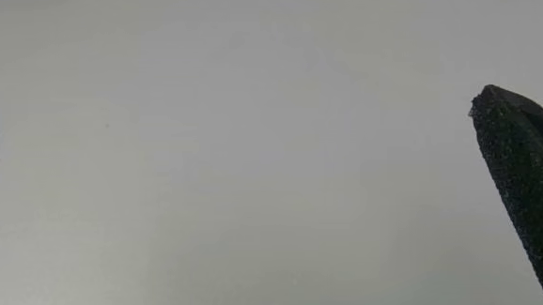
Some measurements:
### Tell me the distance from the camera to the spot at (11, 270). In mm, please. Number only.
245

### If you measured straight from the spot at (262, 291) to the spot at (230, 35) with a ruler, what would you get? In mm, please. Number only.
171

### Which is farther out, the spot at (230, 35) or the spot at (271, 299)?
spot at (230, 35)

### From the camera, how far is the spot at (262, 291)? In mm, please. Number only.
238

